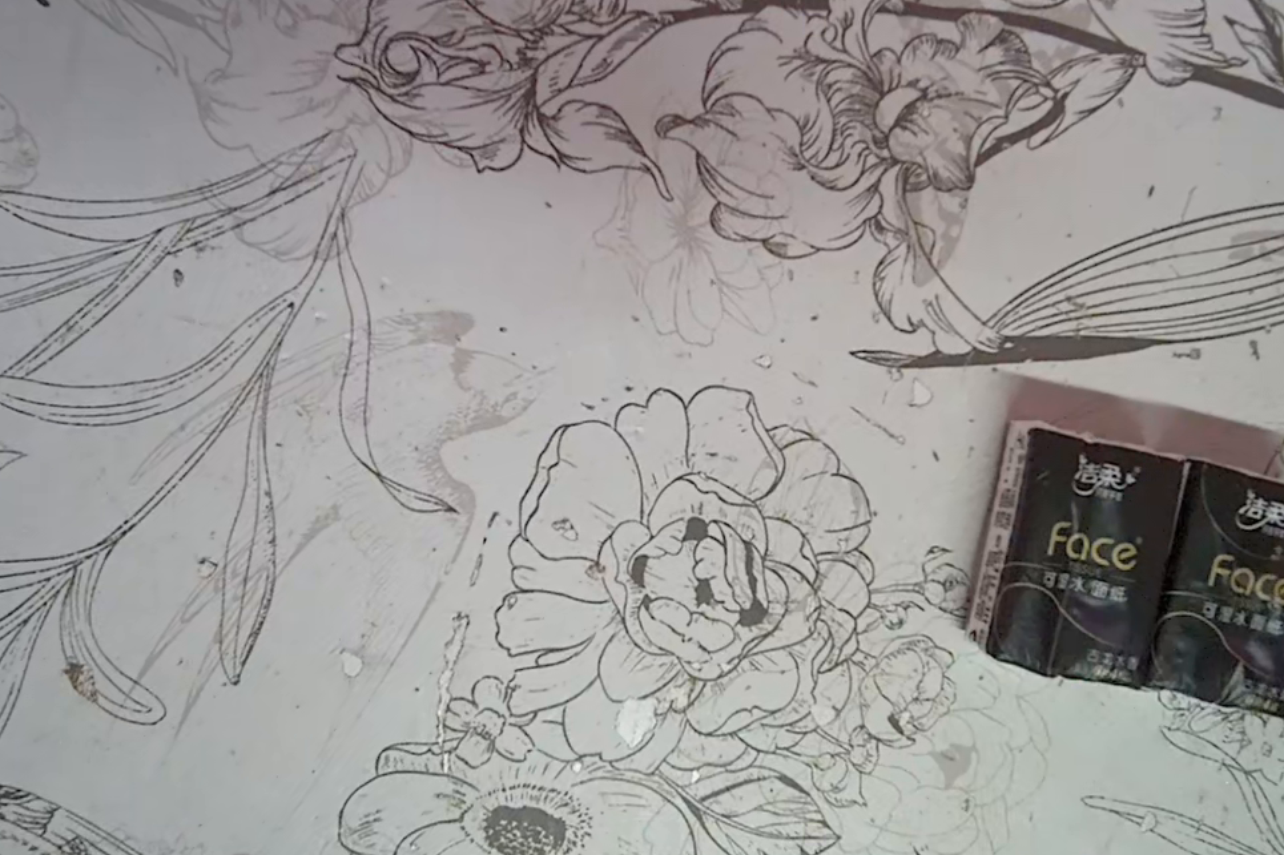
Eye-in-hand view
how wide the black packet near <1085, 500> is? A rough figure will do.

roughly 5 cm

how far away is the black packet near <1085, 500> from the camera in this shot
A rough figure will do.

roughly 24 cm

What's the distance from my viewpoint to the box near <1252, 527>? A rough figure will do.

roughly 25 cm

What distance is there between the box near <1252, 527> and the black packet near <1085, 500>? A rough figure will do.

roughly 5 cm

